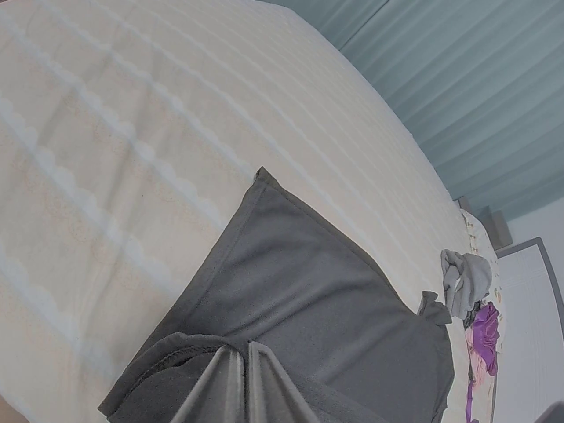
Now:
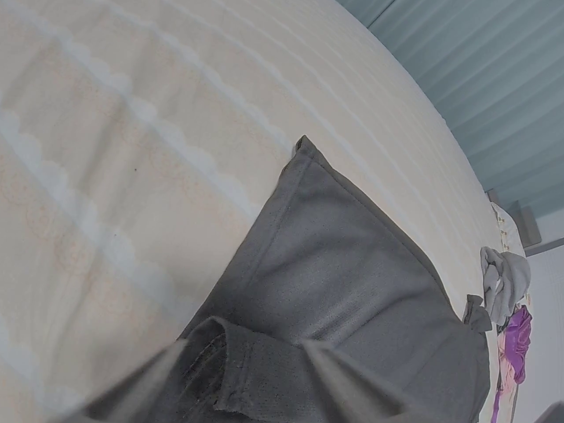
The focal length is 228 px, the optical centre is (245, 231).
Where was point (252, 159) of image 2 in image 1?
[223, 186]
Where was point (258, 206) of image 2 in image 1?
[226, 220]
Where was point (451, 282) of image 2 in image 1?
[402, 280]
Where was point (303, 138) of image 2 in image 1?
[261, 169]
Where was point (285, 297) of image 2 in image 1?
[245, 282]
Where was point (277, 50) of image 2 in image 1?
[247, 91]
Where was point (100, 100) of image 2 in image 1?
[113, 143]
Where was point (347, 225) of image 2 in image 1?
[294, 232]
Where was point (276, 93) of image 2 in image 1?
[244, 131]
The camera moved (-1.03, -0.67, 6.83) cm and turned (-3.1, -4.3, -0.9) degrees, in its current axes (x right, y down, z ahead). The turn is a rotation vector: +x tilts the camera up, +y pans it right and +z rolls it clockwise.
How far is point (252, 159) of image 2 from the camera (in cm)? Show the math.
In image 1: (223, 186)
Lens distortion: small
Without the rotation = (223, 186) rotated by (3.1, 4.3, 0.9) degrees = (241, 173)
Shift in y = 173 - 159 = 14 px
Pixels from centre = 173 - 231 = -58 px
Depth = (focal length * move down - pixels from centre * move ahead) / shift = (228 * (-0.67) - (-58) * 6.83) / 14 = (-152.76 - (-396.14)) / 14 = 243.38 / 14 = 17.4 cm
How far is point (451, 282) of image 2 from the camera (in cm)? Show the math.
In image 1: (402, 280)
Lens distortion: too large to triangulate
Depth: about 28.2 cm
